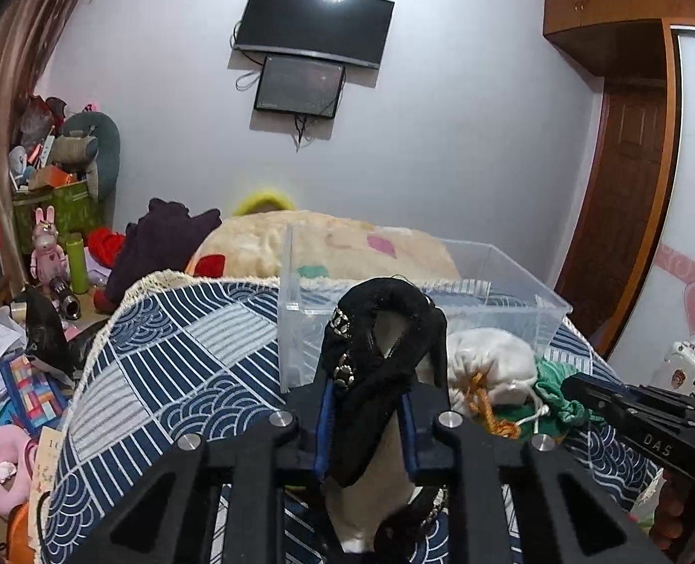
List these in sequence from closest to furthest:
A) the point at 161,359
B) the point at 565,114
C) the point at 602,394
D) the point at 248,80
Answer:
the point at 602,394 → the point at 161,359 → the point at 248,80 → the point at 565,114

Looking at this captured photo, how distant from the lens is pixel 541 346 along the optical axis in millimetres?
241

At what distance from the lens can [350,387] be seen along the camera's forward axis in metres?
0.097

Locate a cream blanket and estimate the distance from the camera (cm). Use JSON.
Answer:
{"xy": [327, 247], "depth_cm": 33.0}

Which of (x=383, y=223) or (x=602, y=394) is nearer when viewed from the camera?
(x=602, y=394)

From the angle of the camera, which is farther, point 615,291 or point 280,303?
point 615,291

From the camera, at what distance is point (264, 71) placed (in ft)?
3.746

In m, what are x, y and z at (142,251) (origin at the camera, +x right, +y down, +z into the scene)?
(-0.476, -0.070, 0.592)

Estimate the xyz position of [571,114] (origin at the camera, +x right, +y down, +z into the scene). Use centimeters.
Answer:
(155.9, -120.9, 148.5)

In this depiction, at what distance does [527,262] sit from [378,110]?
1.495 m

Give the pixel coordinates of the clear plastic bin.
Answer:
(526, 286)

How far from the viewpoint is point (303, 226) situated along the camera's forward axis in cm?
31.5

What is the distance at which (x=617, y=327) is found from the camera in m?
0.943

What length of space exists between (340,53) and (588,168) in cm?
190.5

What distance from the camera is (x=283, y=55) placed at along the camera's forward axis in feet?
3.716

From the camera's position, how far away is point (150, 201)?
2.379 feet

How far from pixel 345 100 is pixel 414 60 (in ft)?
1.461

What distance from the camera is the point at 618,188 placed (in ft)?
4.501

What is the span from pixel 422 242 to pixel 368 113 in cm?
130.8

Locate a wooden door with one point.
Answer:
(626, 202)
